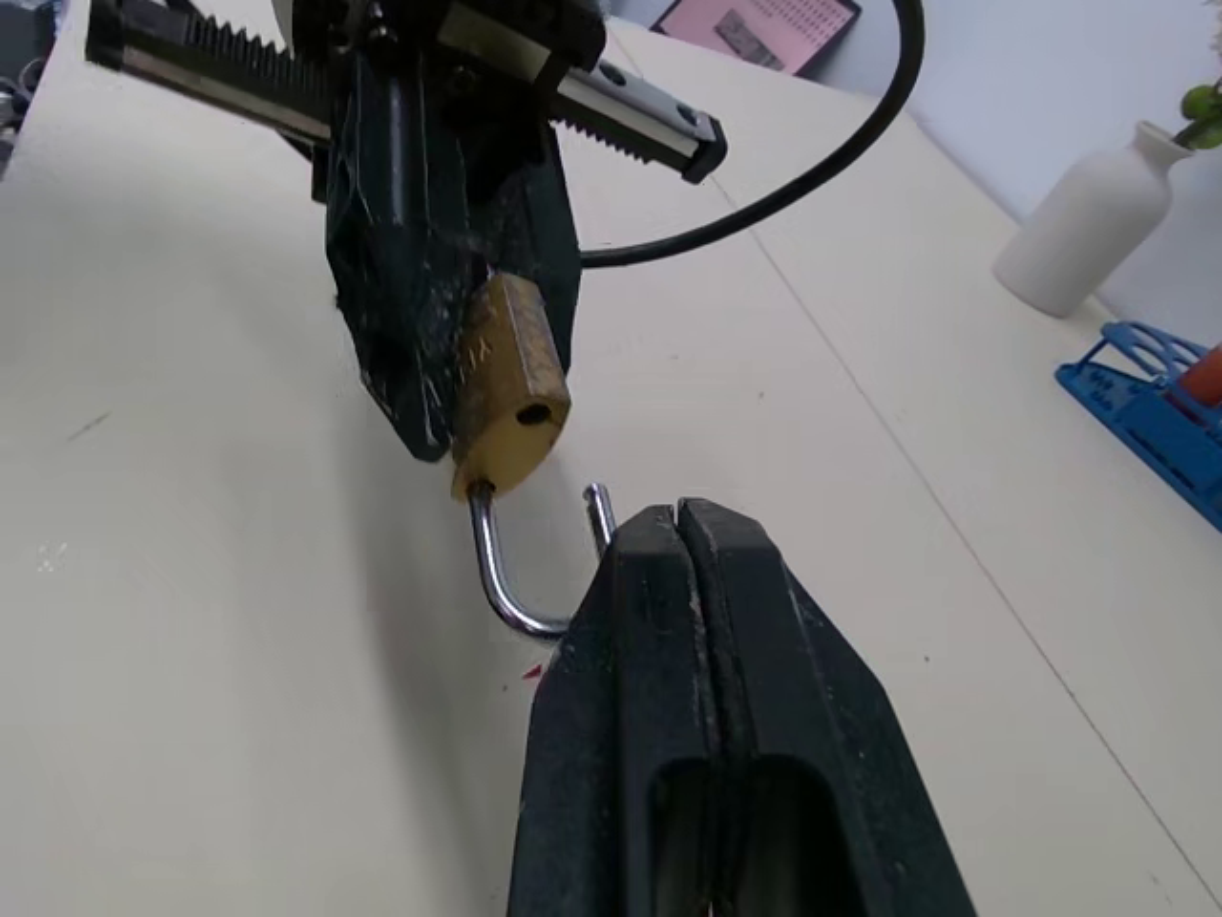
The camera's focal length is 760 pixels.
What's the biggest dimension of the brass padlock? A rough figure will do.
About 3 centimeters.
